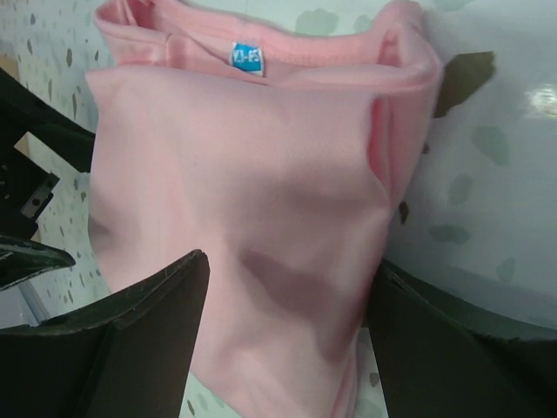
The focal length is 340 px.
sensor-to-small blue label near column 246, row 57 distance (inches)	7
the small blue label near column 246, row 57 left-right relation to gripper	left
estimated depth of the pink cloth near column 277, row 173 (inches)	5
